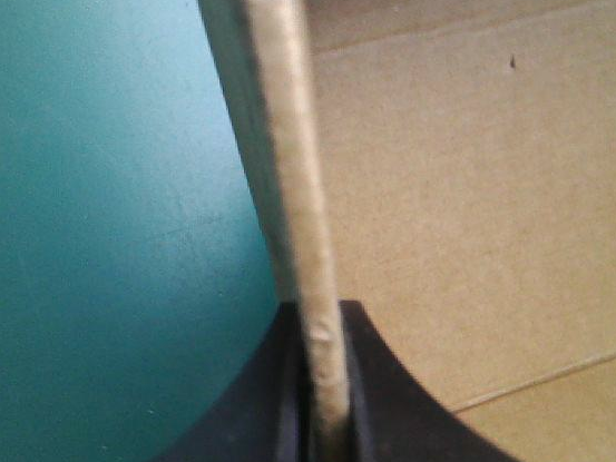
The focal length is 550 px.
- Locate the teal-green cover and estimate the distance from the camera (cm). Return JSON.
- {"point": [97, 235], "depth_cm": 32}
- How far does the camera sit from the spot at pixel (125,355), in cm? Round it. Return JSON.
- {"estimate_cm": 32}
